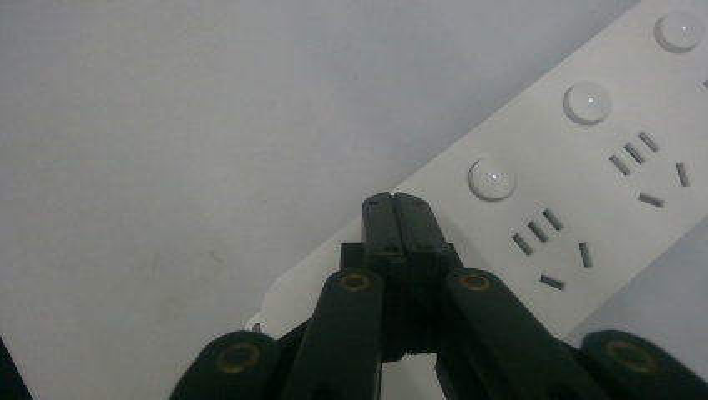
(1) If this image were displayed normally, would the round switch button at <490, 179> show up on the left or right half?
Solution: right
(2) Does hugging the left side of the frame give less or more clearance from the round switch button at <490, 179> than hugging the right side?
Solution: more
